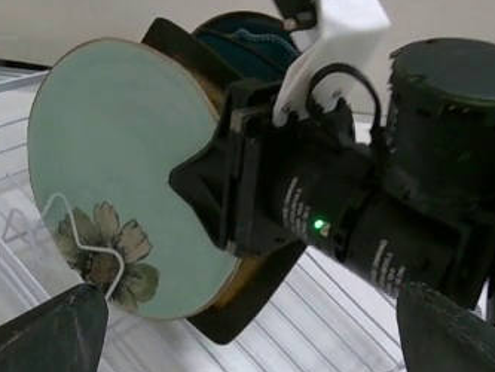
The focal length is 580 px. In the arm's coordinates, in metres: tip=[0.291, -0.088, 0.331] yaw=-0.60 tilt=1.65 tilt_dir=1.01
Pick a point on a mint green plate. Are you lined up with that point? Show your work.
Mint green plate: pixel (112, 162)
Going straight down, the gripper lands: below the image
Error right in the image ≈ -0.040 m
Error up in the image ≈ 0.222 m
Image right, in the arm's axes = (cos(yaw), sin(yaw)) = (cos(-0.60), sin(-0.60)) = (0.825, -0.565)
Image up, in the arm's axes = (-sin(yaw), cos(yaw)) = (0.565, 0.825)
Move = error right × image right + error up × image up = -0.040 × (0.825, -0.565) + 0.222 × (0.565, 0.825) = (0.092, 0.206) m
Target = tip + move = (0.291, -0.088) + (0.092, 0.206) = (0.383, 0.118) m
Length of the move = √(0.092² + 0.206²) = 0.226 m
Lined up (within 0.02 m)? 0.226 ≥ 0.02, so no
